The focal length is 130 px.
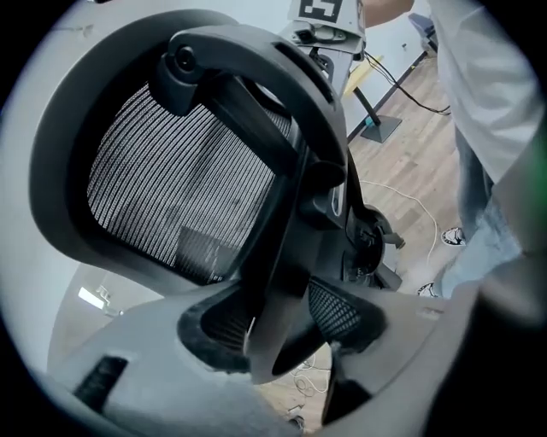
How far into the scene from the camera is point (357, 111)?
1232 mm

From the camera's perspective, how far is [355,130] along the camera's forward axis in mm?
1398

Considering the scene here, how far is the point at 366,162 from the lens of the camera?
3.896 ft

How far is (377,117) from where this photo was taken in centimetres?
101.5

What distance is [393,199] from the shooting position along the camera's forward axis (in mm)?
850

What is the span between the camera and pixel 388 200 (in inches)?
34.96

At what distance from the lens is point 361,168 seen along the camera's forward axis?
1217 mm

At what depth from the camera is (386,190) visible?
92.0 cm

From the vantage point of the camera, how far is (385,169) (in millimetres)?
973
